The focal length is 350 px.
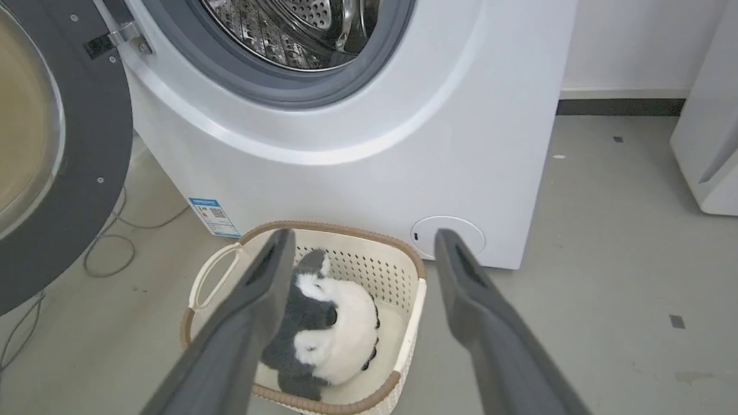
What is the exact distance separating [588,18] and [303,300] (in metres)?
0.787

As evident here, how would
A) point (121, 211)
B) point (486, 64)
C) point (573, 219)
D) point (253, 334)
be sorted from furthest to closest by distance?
point (121, 211)
point (573, 219)
point (486, 64)
point (253, 334)

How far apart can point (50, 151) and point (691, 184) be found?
97.3cm

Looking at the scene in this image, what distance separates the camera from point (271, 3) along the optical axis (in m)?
0.740

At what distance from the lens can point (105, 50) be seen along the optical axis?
0.419 m

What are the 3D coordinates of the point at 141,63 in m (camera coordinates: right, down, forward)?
(-0.317, -0.201, 0.479)

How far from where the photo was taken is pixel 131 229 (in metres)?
0.864

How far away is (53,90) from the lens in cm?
38.0

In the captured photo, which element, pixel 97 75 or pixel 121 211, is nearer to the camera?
pixel 97 75

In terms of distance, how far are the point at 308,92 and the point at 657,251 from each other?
0.604 metres

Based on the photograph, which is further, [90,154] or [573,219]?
[573,219]

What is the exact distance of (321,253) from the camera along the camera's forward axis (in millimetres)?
544

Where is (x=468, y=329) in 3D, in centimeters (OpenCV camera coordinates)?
(2.5, 3.0, 8.7)

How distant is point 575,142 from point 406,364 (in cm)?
67.9

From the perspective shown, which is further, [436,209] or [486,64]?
[436,209]

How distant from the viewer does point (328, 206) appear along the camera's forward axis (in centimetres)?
56.2

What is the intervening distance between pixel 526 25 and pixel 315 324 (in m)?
0.363

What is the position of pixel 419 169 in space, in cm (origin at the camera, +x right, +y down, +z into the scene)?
(6.5, -5.0, 46.4)

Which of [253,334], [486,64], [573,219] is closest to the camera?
[253,334]

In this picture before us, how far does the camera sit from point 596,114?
855 millimetres

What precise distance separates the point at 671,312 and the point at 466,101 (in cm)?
44.0

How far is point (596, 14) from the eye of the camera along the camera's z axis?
71.6 cm

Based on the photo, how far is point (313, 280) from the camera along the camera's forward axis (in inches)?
16.42
